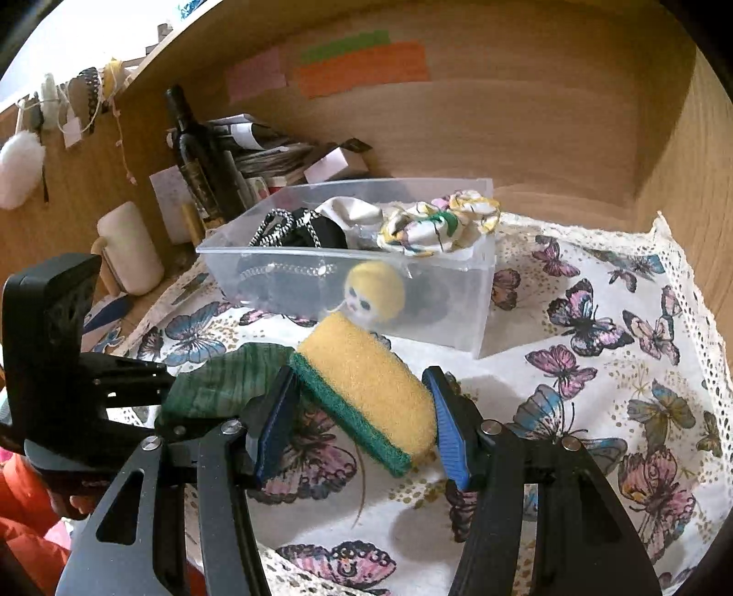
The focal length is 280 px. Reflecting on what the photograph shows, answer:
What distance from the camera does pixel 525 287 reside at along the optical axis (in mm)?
223

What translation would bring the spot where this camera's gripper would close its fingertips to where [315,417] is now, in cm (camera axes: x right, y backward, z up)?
(-2.9, -3.9, -3.5)

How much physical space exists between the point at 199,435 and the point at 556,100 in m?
0.500

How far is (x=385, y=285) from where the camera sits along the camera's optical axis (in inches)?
7.02

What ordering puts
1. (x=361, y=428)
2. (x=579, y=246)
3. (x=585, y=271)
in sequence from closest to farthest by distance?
(x=361, y=428)
(x=585, y=271)
(x=579, y=246)

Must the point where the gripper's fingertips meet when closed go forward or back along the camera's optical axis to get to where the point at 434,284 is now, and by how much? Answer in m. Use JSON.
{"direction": "forward", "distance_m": 0.032}

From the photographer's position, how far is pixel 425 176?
396 mm

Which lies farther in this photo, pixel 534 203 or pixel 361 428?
pixel 534 203

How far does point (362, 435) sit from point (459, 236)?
0.380ft

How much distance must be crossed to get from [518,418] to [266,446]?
14.1cm

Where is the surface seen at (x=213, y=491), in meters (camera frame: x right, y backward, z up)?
(-0.035, -0.050, -0.045)

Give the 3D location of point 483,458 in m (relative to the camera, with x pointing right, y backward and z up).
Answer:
(0.035, -0.066, -0.043)

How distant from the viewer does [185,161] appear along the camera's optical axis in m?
0.315

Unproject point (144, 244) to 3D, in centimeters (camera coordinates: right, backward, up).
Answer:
(-35.5, -36.1, 10.0)

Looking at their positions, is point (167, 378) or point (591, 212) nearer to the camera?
point (167, 378)

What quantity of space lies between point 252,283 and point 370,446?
0.189m

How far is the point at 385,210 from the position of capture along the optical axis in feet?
1.025

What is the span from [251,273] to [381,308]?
0.384 ft

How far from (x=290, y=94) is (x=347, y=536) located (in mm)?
561

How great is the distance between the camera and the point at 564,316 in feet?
0.615

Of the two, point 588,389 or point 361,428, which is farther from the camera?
point 588,389

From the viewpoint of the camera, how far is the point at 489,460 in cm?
6.4

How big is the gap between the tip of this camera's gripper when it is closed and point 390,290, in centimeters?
7.0

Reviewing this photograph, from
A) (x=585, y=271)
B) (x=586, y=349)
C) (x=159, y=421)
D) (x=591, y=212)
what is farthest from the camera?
(x=591, y=212)

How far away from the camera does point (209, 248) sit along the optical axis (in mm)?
234

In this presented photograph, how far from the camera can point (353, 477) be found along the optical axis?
0.133 m

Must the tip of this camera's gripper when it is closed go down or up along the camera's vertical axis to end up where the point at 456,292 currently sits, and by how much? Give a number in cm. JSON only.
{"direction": "up", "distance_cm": 4.4}
